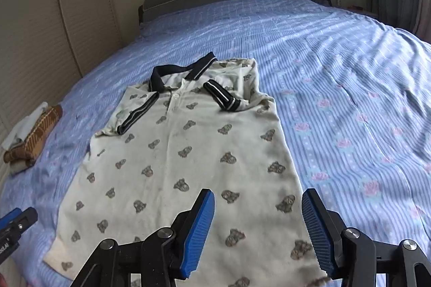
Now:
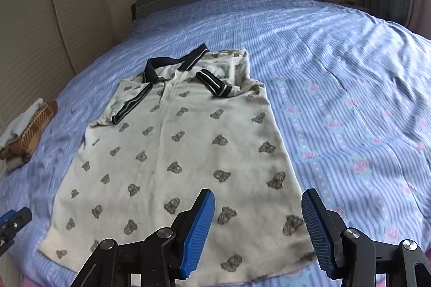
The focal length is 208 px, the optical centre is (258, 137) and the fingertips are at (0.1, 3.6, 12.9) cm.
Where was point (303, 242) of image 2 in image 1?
[311, 267]
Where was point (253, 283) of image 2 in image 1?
out of view
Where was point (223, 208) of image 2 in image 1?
[231, 230]
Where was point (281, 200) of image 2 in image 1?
[290, 224]
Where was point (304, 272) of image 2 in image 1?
out of view
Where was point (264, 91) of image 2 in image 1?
[274, 106]
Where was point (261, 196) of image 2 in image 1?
[270, 219]
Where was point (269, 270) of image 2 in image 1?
out of view
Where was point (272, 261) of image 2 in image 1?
[280, 285]
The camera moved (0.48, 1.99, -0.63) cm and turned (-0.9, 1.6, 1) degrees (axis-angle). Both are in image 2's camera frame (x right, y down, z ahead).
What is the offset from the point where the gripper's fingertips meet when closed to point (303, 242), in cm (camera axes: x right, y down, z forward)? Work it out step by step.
Same point in image 1: (311, 267)
Lens distortion: too large to triangulate
Depth by eye ~ 16.6 cm
Right of the camera ~ 4.1 cm
Down from the camera ~ 9.4 cm
From the fingertips = (right, down, depth) - fingertips = (4.1, 9.4, 16.6) - (0.1, 3.6, 12.9) = (4.0, 5.8, 3.7) cm
Between the fingers? no
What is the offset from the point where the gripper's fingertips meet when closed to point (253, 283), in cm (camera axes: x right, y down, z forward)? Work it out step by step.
Same point in image 1: out of view, so can't triangulate
Depth by eye ~ 14.3 cm
Right of the camera ~ -0.4 cm
Down from the camera ~ 12.3 cm
From the fingertips = (right, down, depth) - fingertips = (-0.4, 12.3, 14.3) - (0.1, 3.6, 12.9) = (-0.5, 8.7, 1.4) cm
Between the fingers? no
